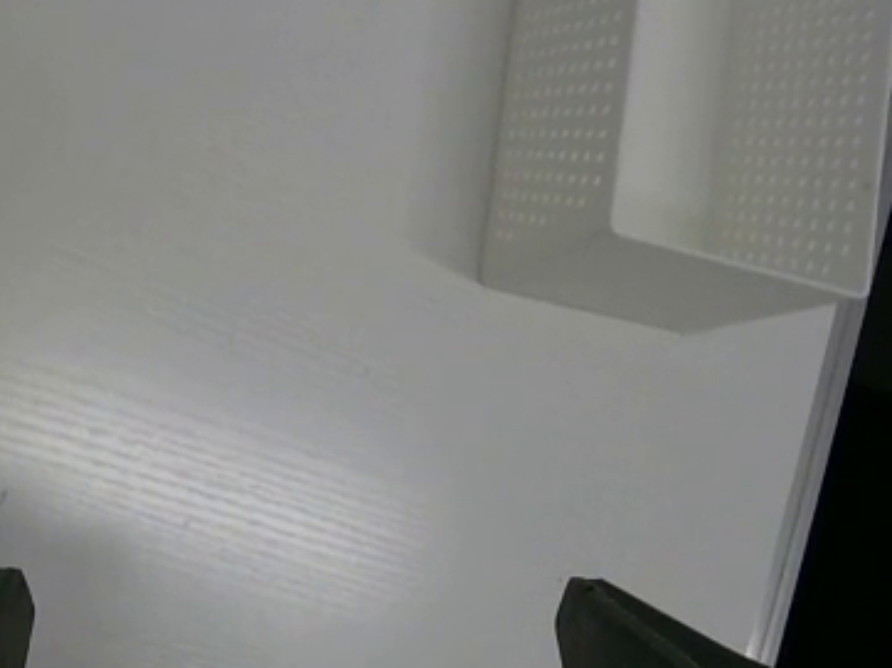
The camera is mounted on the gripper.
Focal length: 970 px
does the gripper need to shift left to line up with the white perforated box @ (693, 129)
Reply YES or NO.
=> NO
I'd like the distance from the camera to the white perforated box.
=> approx. 18.6 inches
